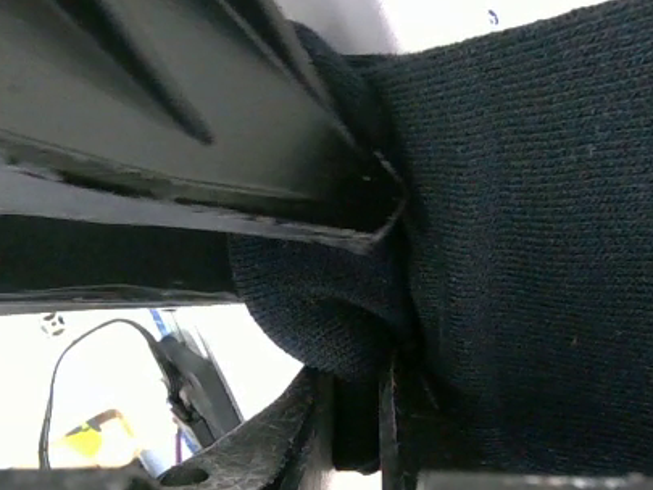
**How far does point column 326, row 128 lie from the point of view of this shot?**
0.10 m

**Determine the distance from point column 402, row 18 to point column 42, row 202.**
0.06 m

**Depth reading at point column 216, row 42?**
0.09 m

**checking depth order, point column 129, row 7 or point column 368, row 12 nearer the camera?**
point column 129, row 7

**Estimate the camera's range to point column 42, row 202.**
0.07 m

